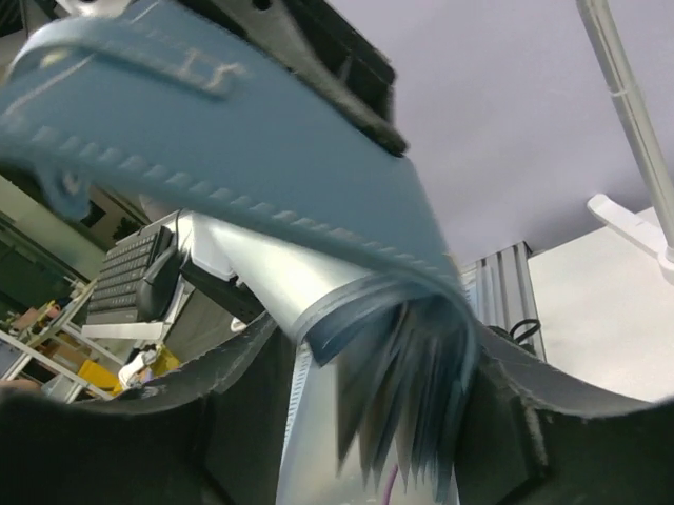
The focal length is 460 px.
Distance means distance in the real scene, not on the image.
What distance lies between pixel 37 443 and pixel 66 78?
53mm

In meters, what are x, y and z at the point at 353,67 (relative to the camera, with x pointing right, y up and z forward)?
(0.007, 0.079, 0.195)

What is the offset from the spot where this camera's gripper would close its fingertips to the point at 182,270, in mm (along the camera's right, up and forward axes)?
(-187, -4, 393)

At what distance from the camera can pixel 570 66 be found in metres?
0.555

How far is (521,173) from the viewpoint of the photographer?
664 mm

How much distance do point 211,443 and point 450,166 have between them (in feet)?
2.162

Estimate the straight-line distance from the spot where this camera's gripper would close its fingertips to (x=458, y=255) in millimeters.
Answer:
675

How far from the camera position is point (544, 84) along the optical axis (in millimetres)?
577

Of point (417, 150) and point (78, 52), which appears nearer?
point (78, 52)

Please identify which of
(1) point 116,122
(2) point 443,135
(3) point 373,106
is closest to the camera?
(1) point 116,122

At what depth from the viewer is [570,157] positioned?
2.073ft

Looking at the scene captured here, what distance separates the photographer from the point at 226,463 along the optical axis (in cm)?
8.1

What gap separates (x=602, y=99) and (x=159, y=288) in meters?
0.625

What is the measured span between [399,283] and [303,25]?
0.483 feet

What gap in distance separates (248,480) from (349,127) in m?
0.091

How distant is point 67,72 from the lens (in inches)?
2.83

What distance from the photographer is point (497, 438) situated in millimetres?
79

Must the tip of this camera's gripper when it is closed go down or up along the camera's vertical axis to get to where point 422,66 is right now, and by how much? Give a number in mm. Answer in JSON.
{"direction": "up", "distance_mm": 264}

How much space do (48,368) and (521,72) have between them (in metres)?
3.646

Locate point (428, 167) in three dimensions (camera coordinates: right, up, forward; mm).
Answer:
(141, 130, 692)

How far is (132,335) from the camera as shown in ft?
2.110

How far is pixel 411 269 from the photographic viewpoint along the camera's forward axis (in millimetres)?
79

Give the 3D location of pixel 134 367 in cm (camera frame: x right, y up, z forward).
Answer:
(-144.7, -82.9, 336.9)

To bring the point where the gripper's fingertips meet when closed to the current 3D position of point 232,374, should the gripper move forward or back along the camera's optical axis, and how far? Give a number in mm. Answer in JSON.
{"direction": "back", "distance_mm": 62}

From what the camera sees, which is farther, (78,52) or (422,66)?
(422,66)

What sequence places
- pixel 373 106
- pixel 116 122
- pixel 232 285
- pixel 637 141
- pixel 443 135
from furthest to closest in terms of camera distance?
pixel 443 135 > pixel 232 285 > pixel 637 141 > pixel 373 106 > pixel 116 122

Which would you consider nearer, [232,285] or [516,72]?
[232,285]
